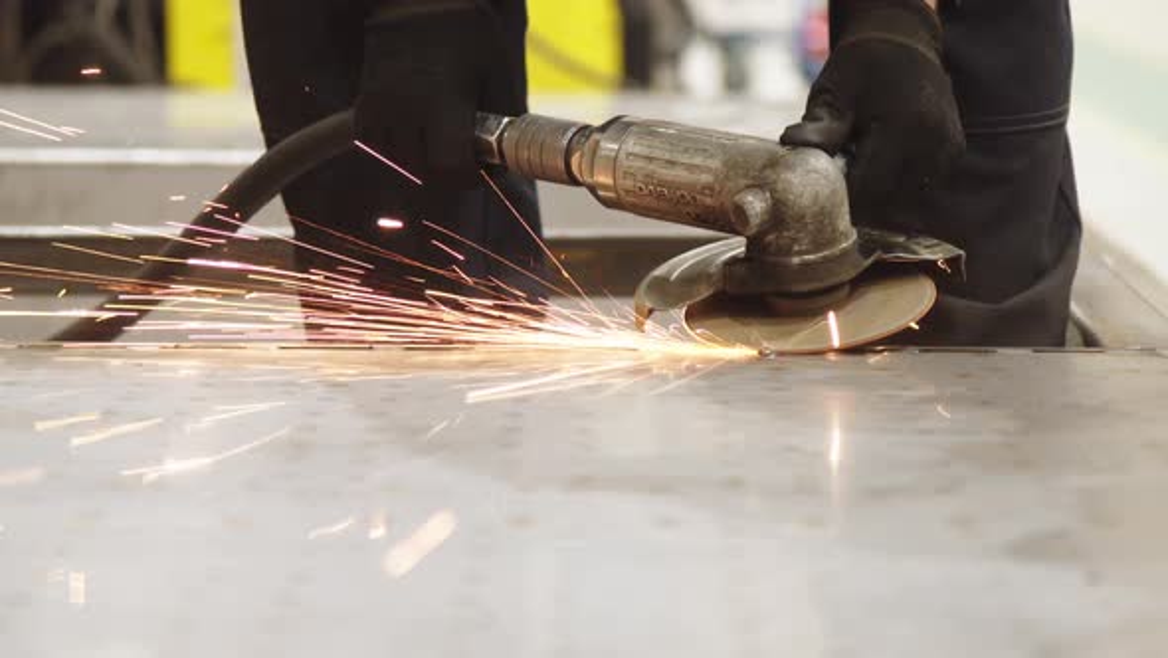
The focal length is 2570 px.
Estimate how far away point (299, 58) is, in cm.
240.8
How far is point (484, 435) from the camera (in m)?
1.540
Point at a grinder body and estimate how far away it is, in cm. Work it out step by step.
Position in the image: (699, 191)
Opposite edges: (482, 119), (866, 258)
Apparent size = √((866 − 482)² + (258 − 119)²) = 408 px
Real size ≈ 28.6 cm
Depth = focal length × real size / apparent size = 2570 × 28.6 / 408 = 180.2 cm
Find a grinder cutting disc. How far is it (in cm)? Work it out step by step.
Position in the image: (818, 318)
Opposite edges: (691, 329), (935, 300)
Apparent size = √((935 − 691)² + (329 − 300)²) = 246 px
Real size ≈ 17.1 cm
Depth = focal length × real size / apparent size = 2570 × 17.1 / 246 = 178.6 cm
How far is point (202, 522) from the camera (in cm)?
140.6
